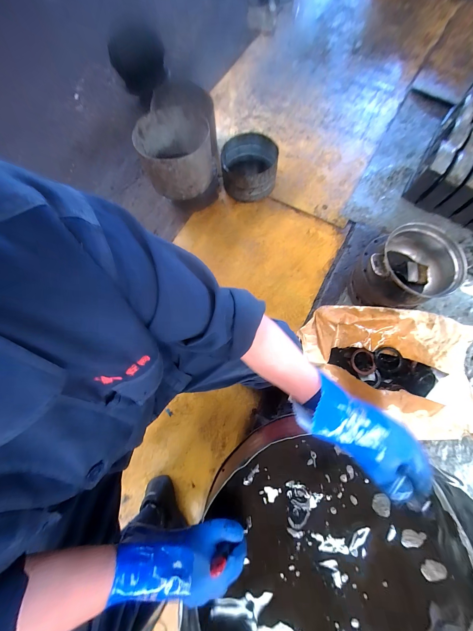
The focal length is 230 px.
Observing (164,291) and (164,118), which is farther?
(164,118)

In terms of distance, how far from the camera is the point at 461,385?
2.327 feet

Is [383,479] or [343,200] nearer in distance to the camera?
[383,479]

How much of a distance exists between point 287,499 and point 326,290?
0.690 m

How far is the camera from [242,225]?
40.71 inches

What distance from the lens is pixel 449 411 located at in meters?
0.716

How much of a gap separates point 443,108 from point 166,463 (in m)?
1.989

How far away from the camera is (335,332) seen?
2.416 feet

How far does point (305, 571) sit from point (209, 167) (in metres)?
1.236

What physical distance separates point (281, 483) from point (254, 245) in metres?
0.845

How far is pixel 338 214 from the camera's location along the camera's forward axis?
1.013 meters

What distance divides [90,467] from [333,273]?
36.39 inches

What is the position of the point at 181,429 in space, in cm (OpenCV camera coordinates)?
(-19.6, 40.4, 82.1)

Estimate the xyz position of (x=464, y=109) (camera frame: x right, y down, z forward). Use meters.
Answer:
(0.922, -0.832, 0.931)

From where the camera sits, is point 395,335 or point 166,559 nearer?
point 166,559

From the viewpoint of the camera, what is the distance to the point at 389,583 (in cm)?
45.2

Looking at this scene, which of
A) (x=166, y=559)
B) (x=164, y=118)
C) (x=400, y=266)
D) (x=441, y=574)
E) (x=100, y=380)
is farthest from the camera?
(x=164, y=118)

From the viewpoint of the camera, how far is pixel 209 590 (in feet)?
1.187

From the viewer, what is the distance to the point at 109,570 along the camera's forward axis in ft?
1.014

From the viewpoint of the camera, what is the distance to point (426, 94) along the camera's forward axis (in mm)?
1126

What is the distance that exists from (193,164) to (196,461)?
1.075m

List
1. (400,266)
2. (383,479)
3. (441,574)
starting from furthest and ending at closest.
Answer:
(400,266) > (441,574) > (383,479)

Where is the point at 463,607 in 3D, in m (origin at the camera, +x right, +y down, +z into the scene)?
(0.442, 0.567, 0.448)
